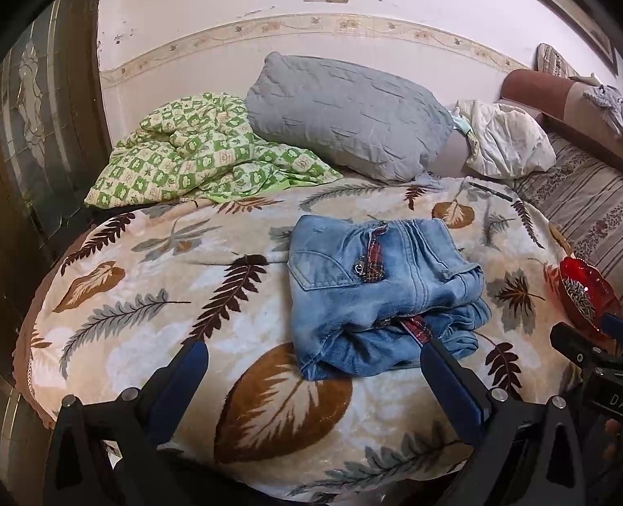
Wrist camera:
Q: Give the 3D distance separating the point at (x=289, y=484) and the point at (x=409, y=106). Roughly is fine.
A: Approximately 81 cm.
Q: Work out how far the point at (x=382, y=473) is from the camera's viewpoint. Roughly is fine.
A: Roughly 16 cm.
Q: What depth would a depth sensor at the camera report for the point at (x=186, y=168)? Roughly is fine.
A: Approximately 51 cm.
Q: How do the point at (x=289, y=484) and the point at (x=183, y=226) compare, which is closer to the camera?
A: The point at (x=289, y=484) is nearer the lens.
